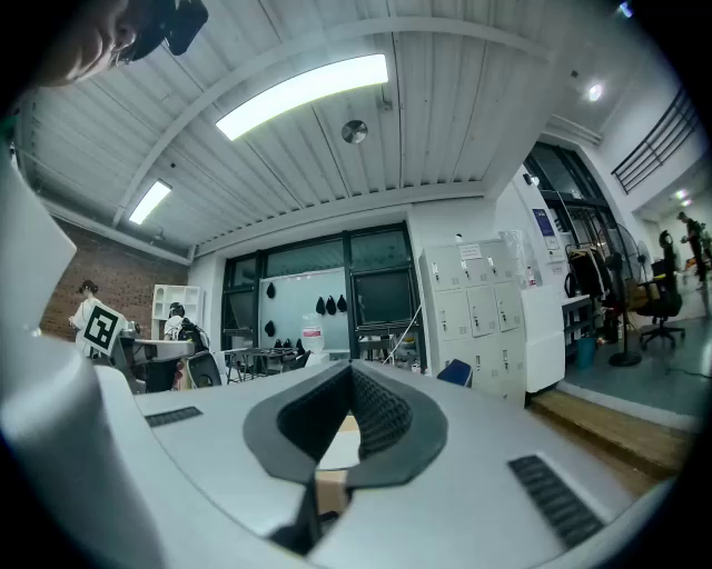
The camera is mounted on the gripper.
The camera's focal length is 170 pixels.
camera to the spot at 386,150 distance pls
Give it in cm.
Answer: About 156.3 centimeters.
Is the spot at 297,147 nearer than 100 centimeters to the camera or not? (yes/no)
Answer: No.
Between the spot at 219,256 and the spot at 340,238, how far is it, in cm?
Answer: About 263.1 centimeters.
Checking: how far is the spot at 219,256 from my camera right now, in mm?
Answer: About 2983 millimeters.
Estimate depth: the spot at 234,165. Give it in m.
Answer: About 1.463 meters.
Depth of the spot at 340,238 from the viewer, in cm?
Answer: About 271.0 centimeters.
